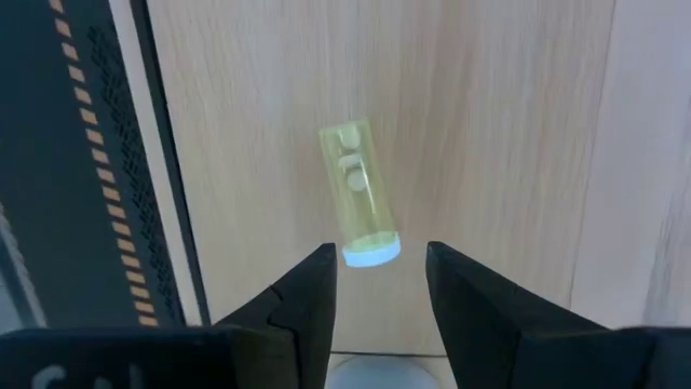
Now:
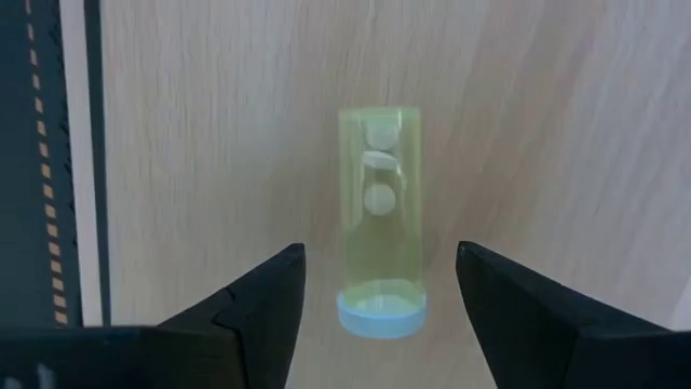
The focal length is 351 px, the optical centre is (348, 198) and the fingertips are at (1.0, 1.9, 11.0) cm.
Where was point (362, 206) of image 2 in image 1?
[346, 189]
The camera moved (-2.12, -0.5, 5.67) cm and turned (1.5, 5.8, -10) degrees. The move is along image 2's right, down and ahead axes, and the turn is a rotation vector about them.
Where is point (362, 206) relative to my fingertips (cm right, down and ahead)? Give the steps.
Same point in image 1: (346, 189)
Lens distortion: small
Without the rotation = (346, 189) rotated by (-1.5, -5.8, 10) degrees = (311, 195)
Parallax in x = 311 - 362 = -51 px
Pixels from centre = 311 - 348 = -37 px
Depth = (focal length * move right - pixels from centre * move ahead) / parallax = (351 * (-2.12) - (-37) * 5.67) / (-51) = (-744.12 - (-209.79)) / (-51) = -534.33 / (-51) = 10.5 cm
Right of the camera = (x - centre x) * depth / focal length = (362 - 348) * 10.5 / 351 = 0.4 cm
Down from the camera = (y - centre y) * depth / focal length = (206 - 198) * 10.5 / 351 = 0.2 cm
From the fingertips = (right, down, depth) - fingertips = (0.4, 0.2, 10.5) - (1.0, 1.9, 11.0) = (-0.6, -1.7, -0.5) cm
Would the fingertips close on that exact spot? maybe
